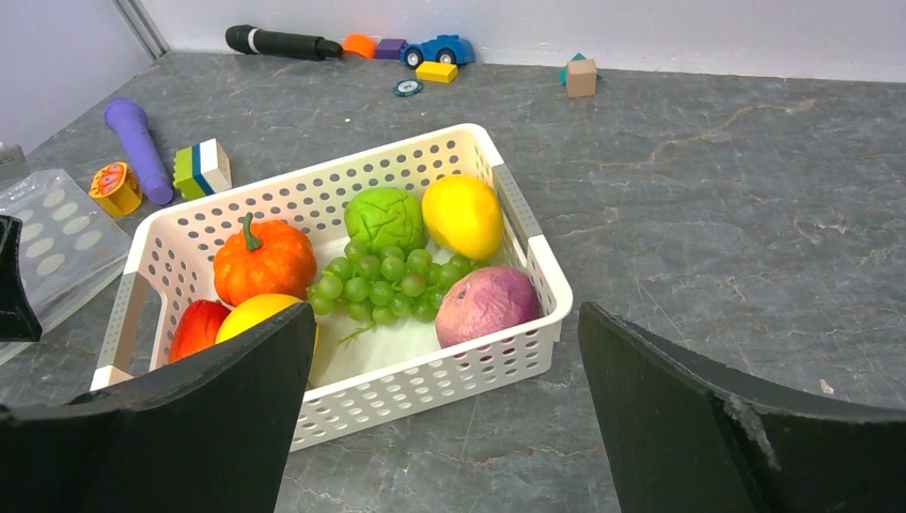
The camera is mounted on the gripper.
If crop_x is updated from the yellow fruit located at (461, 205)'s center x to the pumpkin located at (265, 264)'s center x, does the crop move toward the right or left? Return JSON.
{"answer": "left"}
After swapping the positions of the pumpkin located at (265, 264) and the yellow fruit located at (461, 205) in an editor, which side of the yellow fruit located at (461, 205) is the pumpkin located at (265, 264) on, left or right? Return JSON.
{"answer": "right"}
